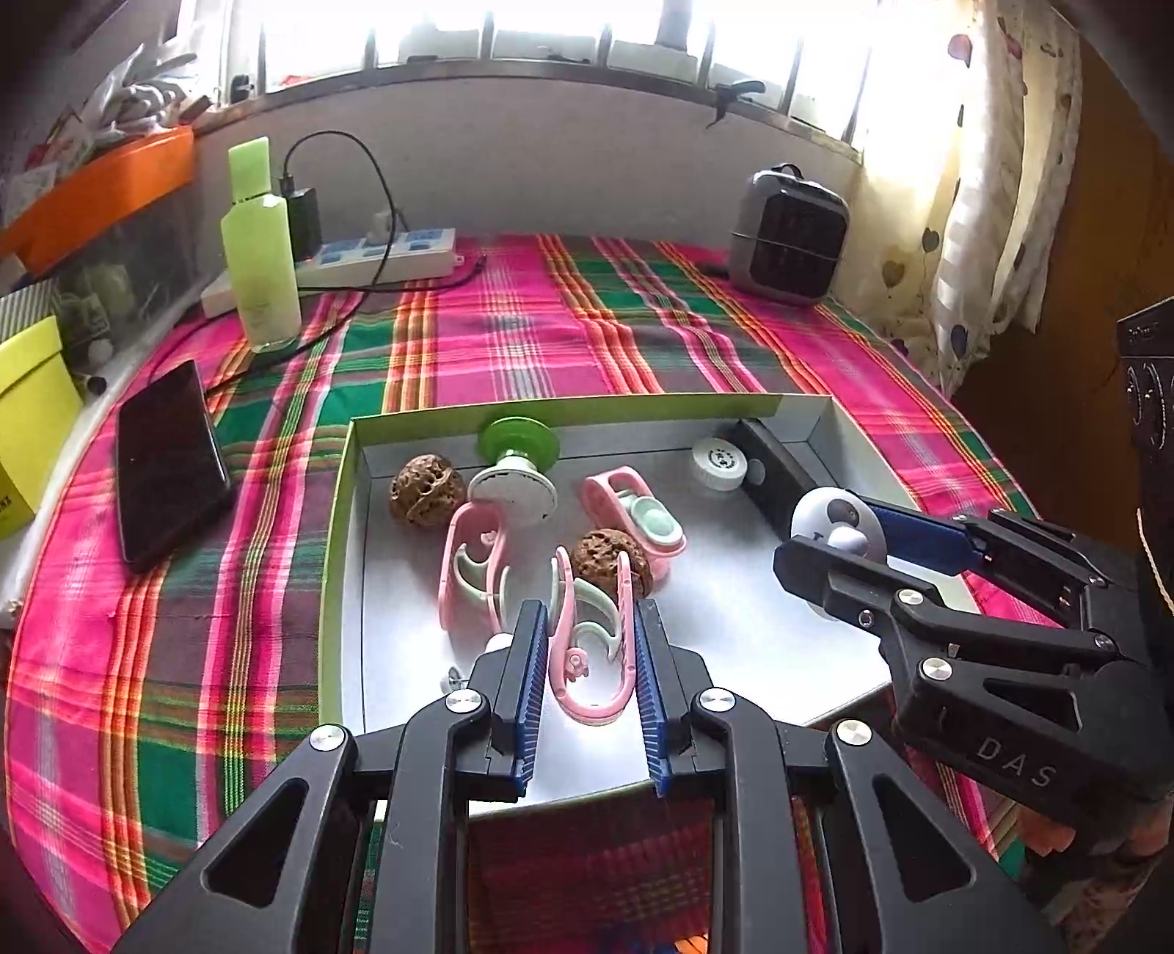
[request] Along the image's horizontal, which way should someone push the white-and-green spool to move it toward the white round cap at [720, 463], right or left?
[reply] right
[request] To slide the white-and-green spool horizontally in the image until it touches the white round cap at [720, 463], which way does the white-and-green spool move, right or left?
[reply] right
